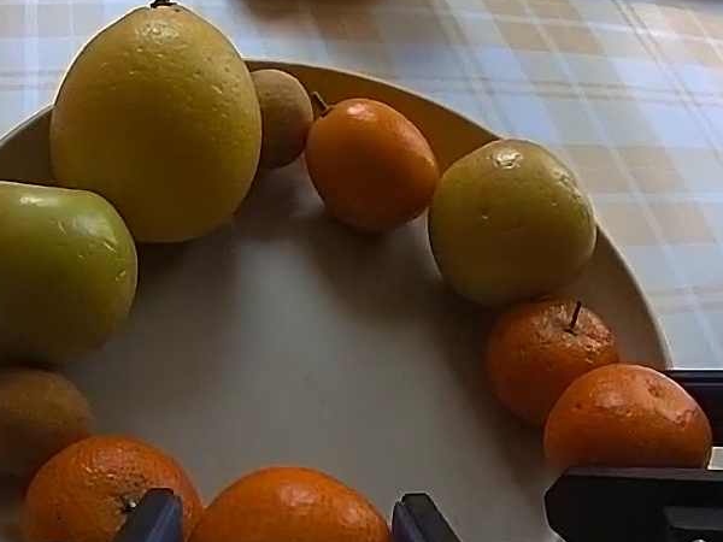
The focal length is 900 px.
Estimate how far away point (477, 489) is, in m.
0.224
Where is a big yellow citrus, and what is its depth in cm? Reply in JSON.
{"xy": [157, 136], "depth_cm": 21.4}
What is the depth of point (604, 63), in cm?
36.5
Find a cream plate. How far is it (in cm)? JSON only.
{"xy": [300, 353], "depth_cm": 24.1}
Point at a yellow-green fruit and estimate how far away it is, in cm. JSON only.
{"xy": [510, 219], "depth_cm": 23.3}
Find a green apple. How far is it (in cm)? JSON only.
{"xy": [31, 265], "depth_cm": 19.1}
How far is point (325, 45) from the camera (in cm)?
33.3
